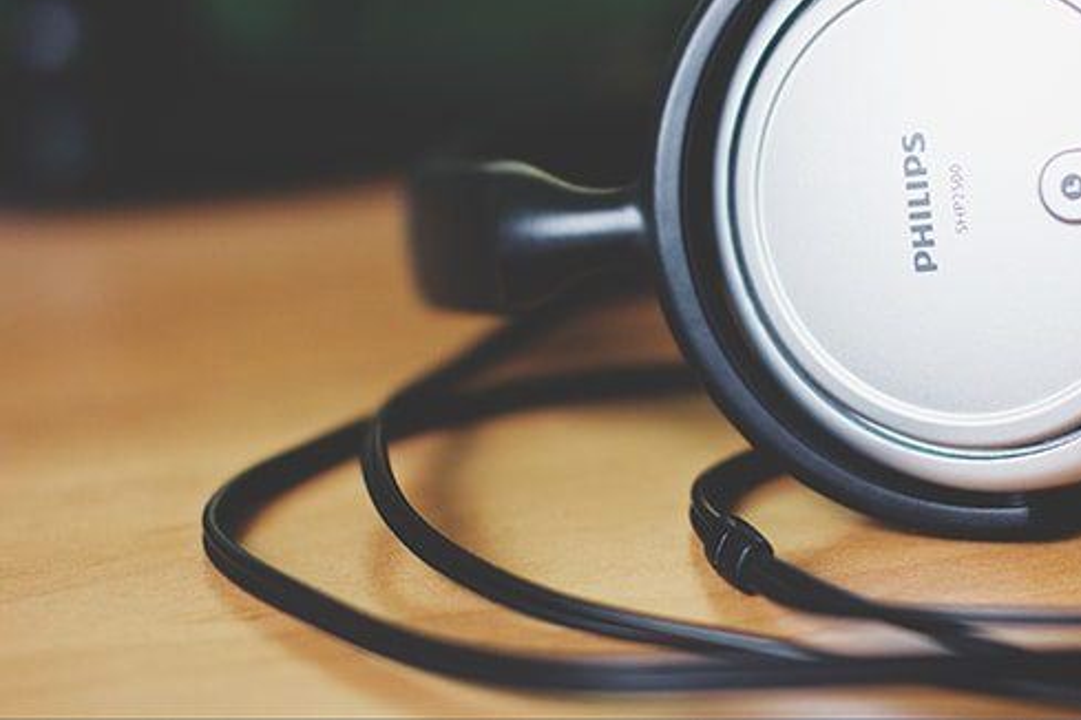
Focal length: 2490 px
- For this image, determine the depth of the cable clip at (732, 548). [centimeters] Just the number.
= 33.3
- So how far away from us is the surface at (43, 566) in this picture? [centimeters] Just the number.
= 35.5
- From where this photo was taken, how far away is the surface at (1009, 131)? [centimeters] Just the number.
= 33.4
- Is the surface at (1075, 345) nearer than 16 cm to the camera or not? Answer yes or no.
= no
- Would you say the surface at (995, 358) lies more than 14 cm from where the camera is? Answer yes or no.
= yes
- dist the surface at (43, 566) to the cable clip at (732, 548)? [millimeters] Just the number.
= 101
